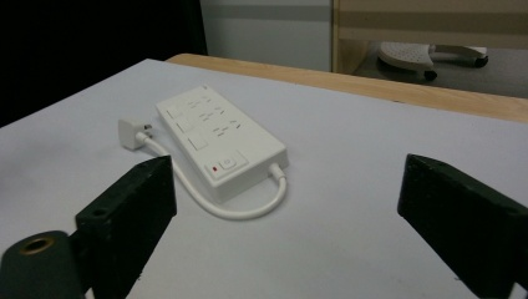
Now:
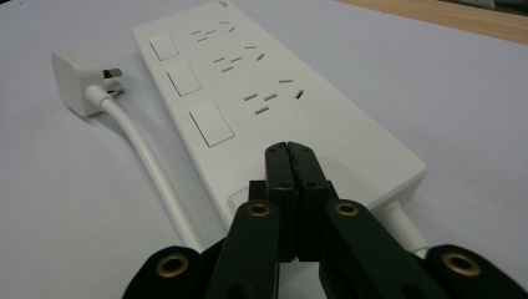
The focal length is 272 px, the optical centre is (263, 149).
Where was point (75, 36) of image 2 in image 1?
[119, 111]
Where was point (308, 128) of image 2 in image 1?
[239, 139]
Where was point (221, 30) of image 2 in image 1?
[203, 101]
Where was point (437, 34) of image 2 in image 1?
[321, 93]
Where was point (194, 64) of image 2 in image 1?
[190, 118]
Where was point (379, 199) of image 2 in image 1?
[263, 159]
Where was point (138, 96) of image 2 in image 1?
[160, 138]
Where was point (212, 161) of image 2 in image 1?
[198, 155]
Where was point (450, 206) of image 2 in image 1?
[304, 166]
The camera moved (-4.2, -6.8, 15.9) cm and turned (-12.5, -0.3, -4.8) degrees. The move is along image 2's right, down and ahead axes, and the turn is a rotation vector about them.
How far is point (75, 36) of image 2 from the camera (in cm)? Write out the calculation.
Match in image 1: (119, 111)
Lens distortion: small
Without the rotation = (119, 111) rotated by (12.5, 0.3, 4.8) degrees = (118, 35)
Shift in x = 118 - 75 = 43 px
Pixels from centre = 118 - 263 = -145 px
Depth = (focal length * move right - pixels from centre * move ahead) / shift = (272 * (-4.2) - (-145) * 15.9) / 43 = (-1142.4 - (-2305.5)) / 43 = 1163.1 / 43 = 27.0 cm
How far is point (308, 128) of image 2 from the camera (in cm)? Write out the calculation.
Match in image 1: (239, 139)
Lens distortion: small
Without the rotation = (239, 139) rotated by (12.5, 0.3, 4.8) degrees = (243, 76)
Shift in x = 243 - 308 = -65 px
Pixels from centre = 243 - 263 = -20 px
Depth = (focal length * move right - pixels from centre * move ahead) / shift = (272 * (-4.2) - (-20) * 15.9) / (-65) = (-1142.4 - (-318)) / (-65) = -824.4 / (-65) = 12.7 cm
